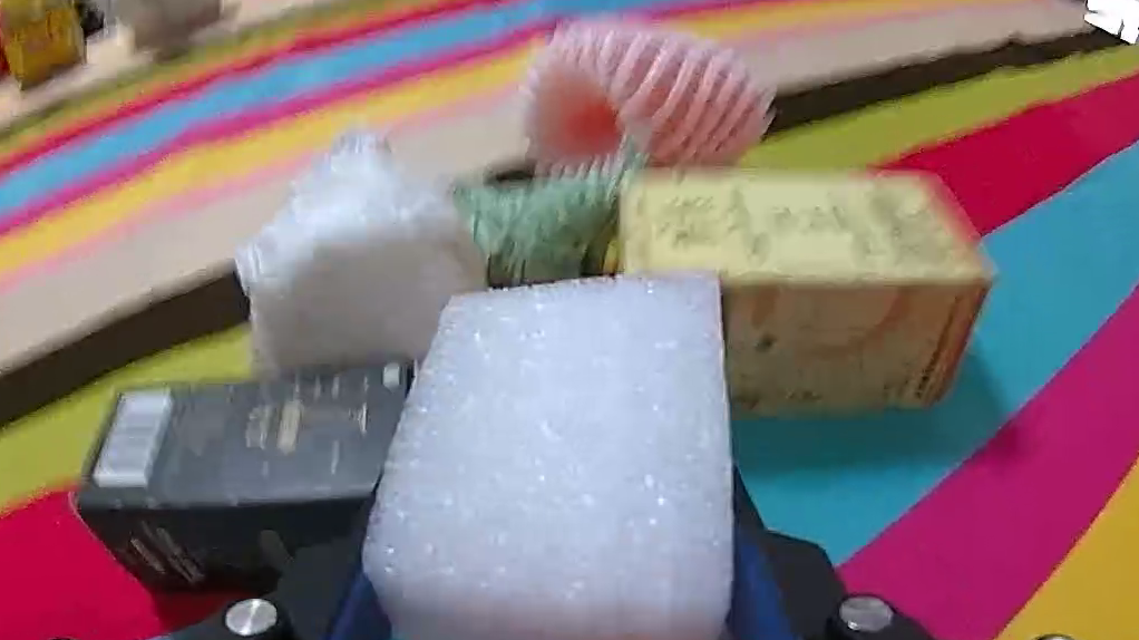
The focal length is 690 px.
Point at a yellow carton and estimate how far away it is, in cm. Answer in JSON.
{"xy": [820, 285], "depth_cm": 15.8}
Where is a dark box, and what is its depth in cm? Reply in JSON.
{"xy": [230, 464], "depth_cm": 13.6}
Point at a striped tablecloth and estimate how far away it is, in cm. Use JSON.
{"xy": [1066, 274], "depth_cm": 23.0}
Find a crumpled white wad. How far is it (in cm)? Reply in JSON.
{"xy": [352, 252], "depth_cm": 15.8}
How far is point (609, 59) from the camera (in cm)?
22.5
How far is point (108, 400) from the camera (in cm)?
20.5
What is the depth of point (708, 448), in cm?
10.3
